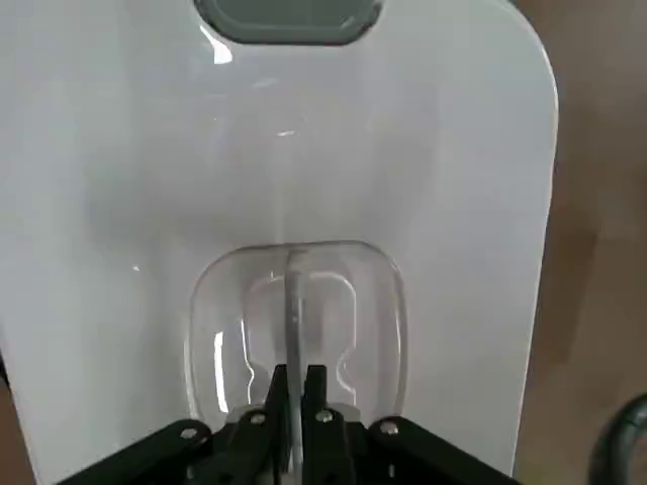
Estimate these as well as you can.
camera to the spot at pixel column 110, row 351 distance pls
In cm, please. Roughly is fine. Number only. 16
Estimate the distance that separates the spot at pixel column 183, row 61 and the spot at pixel column 256, row 104. In cm, please. Roughly is fine. Number only. 4
How far into the scene is the spot at pixel column 185, row 304, counting from the camera (cm)? Roughly is fine. Number only. 17
depth check: the spot at pixel column 322, row 235 vs the spot at pixel column 509, row 373, which is farther spot at pixel column 509, row 373
